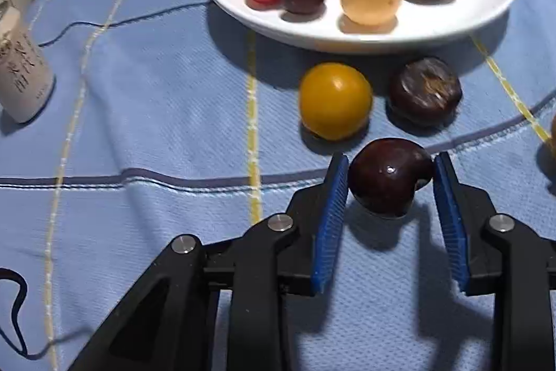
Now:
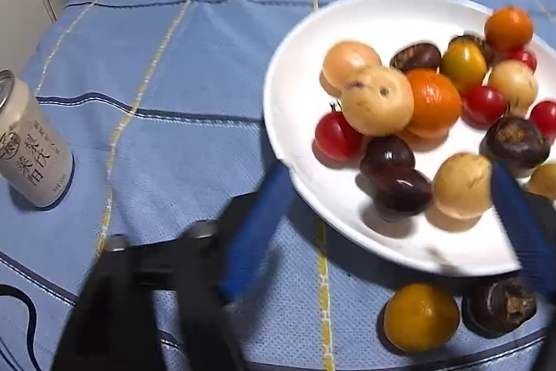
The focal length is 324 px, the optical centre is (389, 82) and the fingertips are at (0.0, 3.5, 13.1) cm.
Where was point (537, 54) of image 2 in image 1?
out of view
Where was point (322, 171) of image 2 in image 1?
[253, 11]
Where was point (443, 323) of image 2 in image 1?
[355, 96]
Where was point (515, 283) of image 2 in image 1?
[431, 67]
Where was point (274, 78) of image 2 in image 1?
out of view
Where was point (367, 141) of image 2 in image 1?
out of view
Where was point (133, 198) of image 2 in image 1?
[102, 74]
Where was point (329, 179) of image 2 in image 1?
[258, 15]
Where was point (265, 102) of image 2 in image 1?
out of view
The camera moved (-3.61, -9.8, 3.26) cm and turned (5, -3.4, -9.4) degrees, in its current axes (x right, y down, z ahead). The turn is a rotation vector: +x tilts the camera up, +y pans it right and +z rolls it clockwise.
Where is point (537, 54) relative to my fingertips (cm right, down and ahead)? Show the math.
Match in image 1: out of view, so can't triangulate
Depth ≈ 28.7 cm
Right of the camera ≈ 14.2 cm
Down from the camera ≈ -2.7 cm
Offset = (right, down, depth) - fingertips = (14.2, -2.7, 28.7) - (0.0, 3.5, 13.1) = (14.2, -6.2, 15.6) cm
Between the fingers? no
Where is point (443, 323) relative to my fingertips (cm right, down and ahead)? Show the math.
Match in image 1: (355, 96)
Lens distortion: too large to triangulate
Depth ≈ 11.8 cm
Right of the camera ≈ 2.5 cm
Down from the camera ≈ 11.1 cm
Offset = (right, down, depth) - fingertips = (2.5, 11.1, 11.8) - (0.0, 3.5, 13.1) = (2.5, 7.6, -1.3) cm
Between the fingers? no
